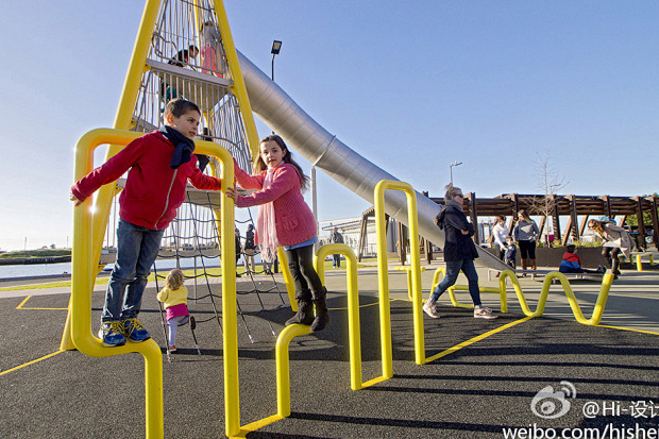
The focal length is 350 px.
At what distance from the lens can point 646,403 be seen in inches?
87.8

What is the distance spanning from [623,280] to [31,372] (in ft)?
36.4

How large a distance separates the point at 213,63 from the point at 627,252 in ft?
37.1

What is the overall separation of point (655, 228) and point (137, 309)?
1039 inches

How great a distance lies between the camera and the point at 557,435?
1928 millimetres

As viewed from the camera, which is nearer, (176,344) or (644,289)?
(176,344)

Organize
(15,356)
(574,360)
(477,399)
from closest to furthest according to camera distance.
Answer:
(477,399) → (574,360) → (15,356)

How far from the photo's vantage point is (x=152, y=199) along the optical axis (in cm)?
209

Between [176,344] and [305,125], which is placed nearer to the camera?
[176,344]

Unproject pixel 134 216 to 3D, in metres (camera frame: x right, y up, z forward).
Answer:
(-1.15, 0.02, 2.06)

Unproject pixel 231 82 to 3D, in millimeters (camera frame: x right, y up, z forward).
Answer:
(-1465, 2037, 5214)

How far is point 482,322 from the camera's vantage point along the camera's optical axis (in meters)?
4.57

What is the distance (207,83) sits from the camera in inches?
197

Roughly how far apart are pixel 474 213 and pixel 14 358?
53.2 ft

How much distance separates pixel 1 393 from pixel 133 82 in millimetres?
3307

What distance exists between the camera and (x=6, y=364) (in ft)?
11.2

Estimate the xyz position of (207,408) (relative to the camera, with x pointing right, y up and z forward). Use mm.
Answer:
(-801, -1240, 2326)

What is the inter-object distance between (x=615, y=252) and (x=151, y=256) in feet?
35.7

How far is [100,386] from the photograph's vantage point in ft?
9.06

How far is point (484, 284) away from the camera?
8.45 meters

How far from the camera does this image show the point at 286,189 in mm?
2641

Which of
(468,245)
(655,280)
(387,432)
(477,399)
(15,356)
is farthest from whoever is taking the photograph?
(655,280)

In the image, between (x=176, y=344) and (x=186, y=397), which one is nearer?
(x=186, y=397)
